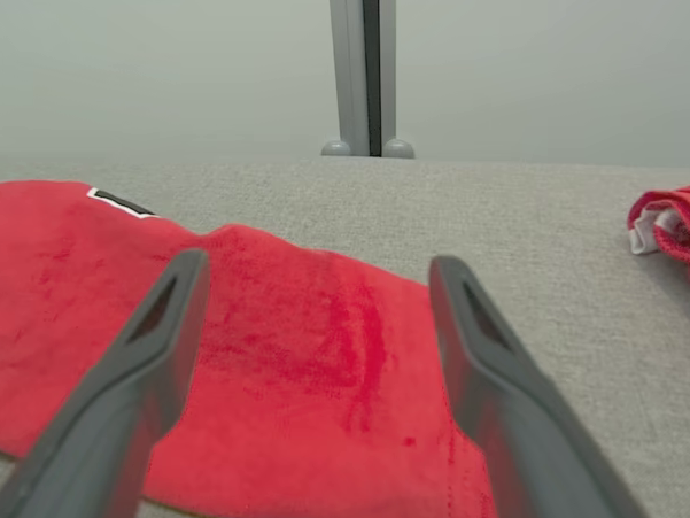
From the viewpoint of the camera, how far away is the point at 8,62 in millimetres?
704

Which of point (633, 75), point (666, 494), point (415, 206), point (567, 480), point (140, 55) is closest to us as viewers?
point (567, 480)

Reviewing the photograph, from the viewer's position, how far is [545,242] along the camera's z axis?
28.6 cm

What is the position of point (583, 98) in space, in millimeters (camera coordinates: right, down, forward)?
(262, -178, 617)

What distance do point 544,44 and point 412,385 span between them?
0.52 m

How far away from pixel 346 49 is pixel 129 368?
2.008 feet

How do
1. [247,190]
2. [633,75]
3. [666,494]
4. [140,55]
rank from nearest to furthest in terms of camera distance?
[666,494] < [247,190] < [633,75] < [140,55]

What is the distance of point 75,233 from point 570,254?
0.22 meters

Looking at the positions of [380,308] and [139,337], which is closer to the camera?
[139,337]

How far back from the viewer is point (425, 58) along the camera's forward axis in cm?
62.4

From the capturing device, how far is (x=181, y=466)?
0.18 m

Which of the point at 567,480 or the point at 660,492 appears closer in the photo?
the point at 567,480

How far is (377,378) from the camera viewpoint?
19.0 centimetres

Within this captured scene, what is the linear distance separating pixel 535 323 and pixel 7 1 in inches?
29.16

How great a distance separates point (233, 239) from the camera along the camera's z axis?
197mm

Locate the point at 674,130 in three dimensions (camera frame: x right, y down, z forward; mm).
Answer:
(363, -143, 619)

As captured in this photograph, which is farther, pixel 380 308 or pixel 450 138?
pixel 450 138

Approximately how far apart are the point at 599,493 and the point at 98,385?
0.212 ft

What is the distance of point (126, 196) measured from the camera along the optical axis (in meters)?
0.36

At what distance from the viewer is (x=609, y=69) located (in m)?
0.59

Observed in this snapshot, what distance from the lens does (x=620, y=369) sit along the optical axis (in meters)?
0.21

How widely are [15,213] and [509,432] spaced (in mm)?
219

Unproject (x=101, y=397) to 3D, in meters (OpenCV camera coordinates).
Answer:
(-0.032, 0.018, 0.072)
